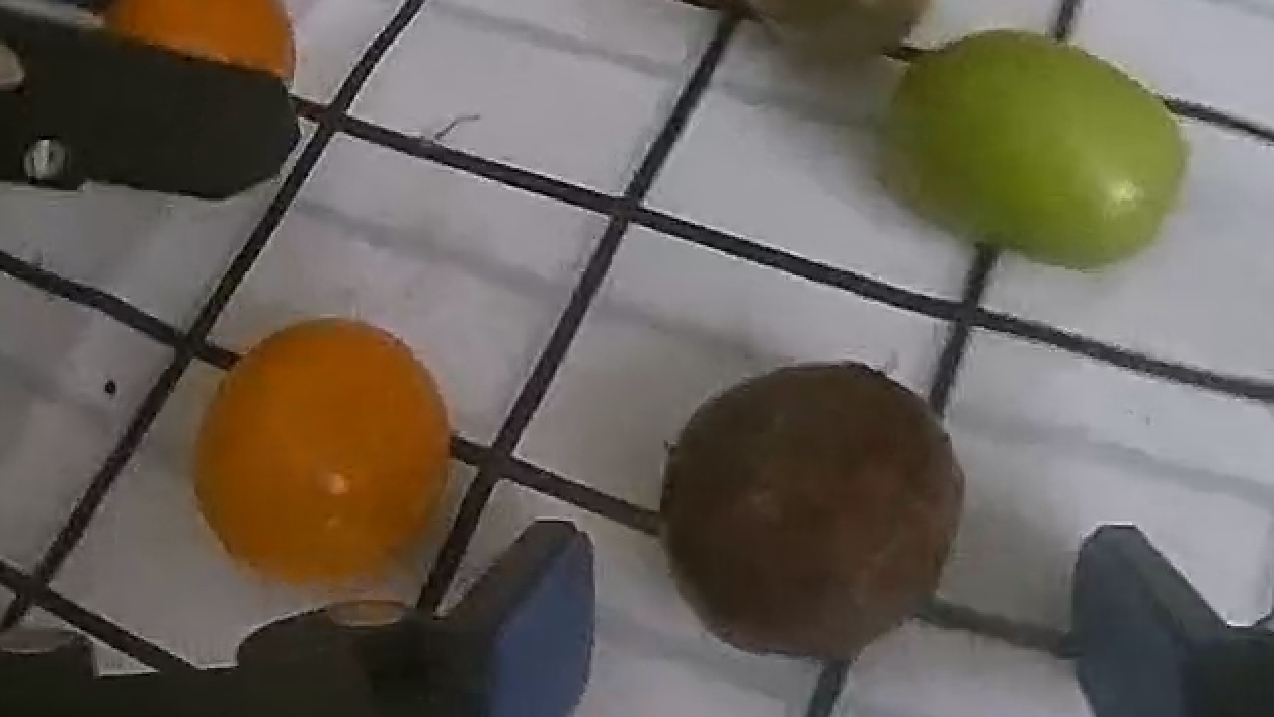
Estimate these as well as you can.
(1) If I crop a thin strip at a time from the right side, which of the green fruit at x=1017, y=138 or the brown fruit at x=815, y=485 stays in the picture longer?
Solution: the brown fruit
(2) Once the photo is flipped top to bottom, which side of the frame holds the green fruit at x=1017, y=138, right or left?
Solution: right
